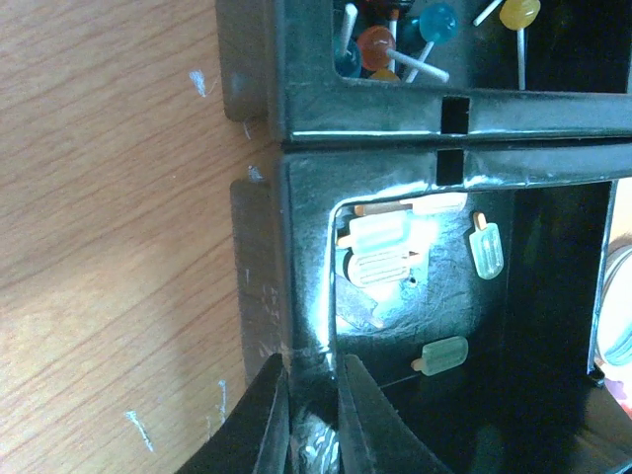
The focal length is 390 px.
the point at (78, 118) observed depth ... 11 centimetres
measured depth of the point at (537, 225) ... 19 centimetres
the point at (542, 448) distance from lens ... 15 centimetres
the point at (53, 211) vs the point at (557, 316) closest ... the point at (53, 211)
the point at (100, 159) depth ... 11 centimetres
